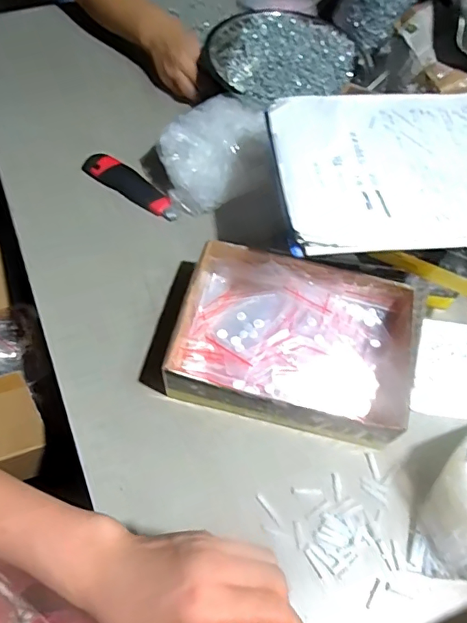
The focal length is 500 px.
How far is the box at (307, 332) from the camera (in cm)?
56.3
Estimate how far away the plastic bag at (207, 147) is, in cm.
68.1
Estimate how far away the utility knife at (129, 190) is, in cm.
68.5
